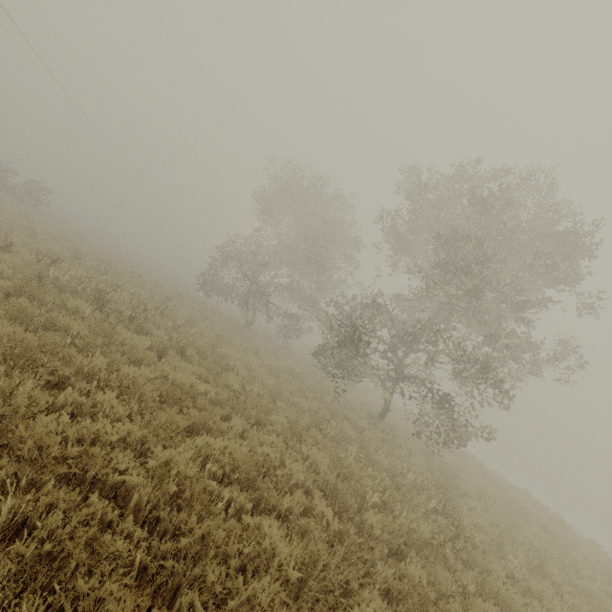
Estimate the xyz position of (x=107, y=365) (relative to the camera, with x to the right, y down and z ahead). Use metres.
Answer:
(-4.02, 1.21, 6.20)

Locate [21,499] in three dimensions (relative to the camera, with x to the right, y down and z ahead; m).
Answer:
(-2.60, 1.77, 2.80)

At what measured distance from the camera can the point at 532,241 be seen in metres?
12.8

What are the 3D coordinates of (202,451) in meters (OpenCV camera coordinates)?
(-1.66, 2.33, 4.88)

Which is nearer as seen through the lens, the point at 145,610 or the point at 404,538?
the point at 145,610

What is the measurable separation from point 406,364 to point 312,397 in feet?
19.5

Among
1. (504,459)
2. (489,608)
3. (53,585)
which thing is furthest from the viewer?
(504,459)

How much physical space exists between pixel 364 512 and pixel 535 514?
13532 mm

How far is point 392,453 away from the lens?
12375mm

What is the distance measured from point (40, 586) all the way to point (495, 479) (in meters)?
20.7

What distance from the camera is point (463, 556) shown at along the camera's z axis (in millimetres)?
6184

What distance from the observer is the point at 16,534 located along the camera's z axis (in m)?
2.76

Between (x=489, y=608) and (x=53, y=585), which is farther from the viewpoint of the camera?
(x=489, y=608)

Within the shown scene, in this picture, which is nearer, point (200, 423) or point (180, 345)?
point (200, 423)

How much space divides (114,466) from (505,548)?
1004 cm

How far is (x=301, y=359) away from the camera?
2375 cm

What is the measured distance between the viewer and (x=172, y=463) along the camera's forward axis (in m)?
3.92

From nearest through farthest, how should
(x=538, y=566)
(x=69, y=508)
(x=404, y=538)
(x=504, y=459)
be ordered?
1. (x=69, y=508)
2. (x=404, y=538)
3. (x=538, y=566)
4. (x=504, y=459)

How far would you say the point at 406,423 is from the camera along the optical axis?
20781mm

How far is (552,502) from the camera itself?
1091 inches

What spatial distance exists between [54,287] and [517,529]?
17710mm

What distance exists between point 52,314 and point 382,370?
39.1ft

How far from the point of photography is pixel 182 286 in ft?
104
